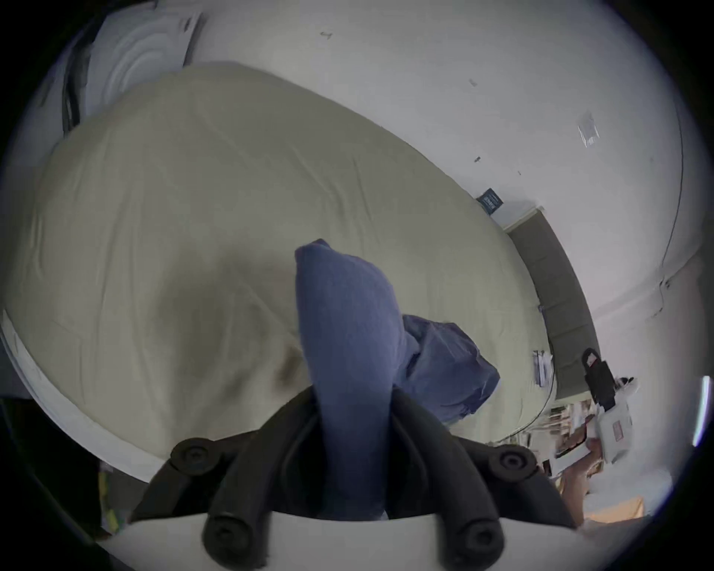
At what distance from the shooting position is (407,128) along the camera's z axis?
814 millimetres

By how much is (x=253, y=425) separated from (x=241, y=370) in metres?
0.058

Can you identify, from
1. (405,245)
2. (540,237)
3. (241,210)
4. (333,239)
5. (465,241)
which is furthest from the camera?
(540,237)

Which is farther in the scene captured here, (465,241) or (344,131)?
(465,241)

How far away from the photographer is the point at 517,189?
3.238 ft

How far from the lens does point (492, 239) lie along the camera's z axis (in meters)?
0.831

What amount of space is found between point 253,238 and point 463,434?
0.476m

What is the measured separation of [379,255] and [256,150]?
0.298 m

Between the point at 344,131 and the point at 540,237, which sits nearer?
the point at 344,131

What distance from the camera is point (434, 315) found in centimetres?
36.7

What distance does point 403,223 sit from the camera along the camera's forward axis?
0.438 m

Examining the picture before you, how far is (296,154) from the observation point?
13.92 inches

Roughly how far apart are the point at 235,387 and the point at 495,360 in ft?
1.786

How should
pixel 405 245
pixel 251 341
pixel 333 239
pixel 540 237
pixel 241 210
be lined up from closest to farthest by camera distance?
pixel 251 341
pixel 241 210
pixel 333 239
pixel 405 245
pixel 540 237

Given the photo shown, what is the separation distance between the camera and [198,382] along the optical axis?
0.156 metres

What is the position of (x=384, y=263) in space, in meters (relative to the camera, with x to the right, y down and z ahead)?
(0.045, -0.038, 0.349)

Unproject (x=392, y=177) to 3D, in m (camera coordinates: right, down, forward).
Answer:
(0.094, -0.295, 0.522)

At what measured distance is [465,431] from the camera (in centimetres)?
30.3

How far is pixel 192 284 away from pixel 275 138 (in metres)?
0.345

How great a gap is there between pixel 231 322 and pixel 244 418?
10.1cm

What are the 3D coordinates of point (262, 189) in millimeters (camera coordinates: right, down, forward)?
(-144, -148, 279)

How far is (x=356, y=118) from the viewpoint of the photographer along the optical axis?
672 mm

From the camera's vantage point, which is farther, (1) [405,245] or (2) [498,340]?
(2) [498,340]
